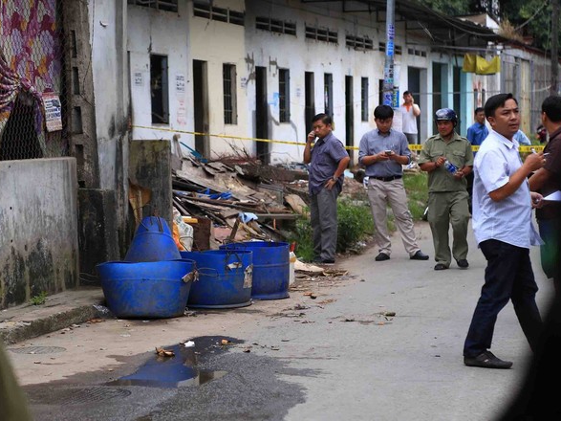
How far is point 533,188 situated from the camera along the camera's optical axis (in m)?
7.92

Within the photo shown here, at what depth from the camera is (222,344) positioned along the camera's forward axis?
335 inches

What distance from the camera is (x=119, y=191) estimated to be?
36.5 ft

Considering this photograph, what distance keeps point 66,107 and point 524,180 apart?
17.7 feet

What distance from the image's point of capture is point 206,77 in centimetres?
2078

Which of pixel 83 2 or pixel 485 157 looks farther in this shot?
pixel 83 2

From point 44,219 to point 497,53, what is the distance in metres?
34.9

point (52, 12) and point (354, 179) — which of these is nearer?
point (52, 12)

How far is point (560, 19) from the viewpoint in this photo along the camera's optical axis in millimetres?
50406

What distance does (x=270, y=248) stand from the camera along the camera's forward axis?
10.8m

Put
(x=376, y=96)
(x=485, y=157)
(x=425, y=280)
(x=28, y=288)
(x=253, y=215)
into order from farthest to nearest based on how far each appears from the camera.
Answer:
(x=376, y=96) → (x=253, y=215) → (x=425, y=280) → (x=28, y=288) → (x=485, y=157)

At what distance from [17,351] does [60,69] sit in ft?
12.1

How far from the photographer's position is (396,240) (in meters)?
16.4

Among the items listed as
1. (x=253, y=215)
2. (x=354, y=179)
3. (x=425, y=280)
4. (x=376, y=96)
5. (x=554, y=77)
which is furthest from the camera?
(x=554, y=77)

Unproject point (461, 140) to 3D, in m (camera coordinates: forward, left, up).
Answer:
(12.71, -2.19, 0.85)

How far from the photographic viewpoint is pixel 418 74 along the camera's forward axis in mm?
36667

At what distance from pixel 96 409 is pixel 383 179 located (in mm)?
7825

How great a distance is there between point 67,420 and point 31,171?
4102mm

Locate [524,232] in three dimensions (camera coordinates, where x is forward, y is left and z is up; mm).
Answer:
(7242, -1685, -155)

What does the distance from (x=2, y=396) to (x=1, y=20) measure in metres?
8.48

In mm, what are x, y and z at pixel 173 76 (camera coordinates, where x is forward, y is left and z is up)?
(19324, 1976, 2479)

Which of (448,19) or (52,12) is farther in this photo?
(448,19)

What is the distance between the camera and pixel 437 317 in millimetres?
9699
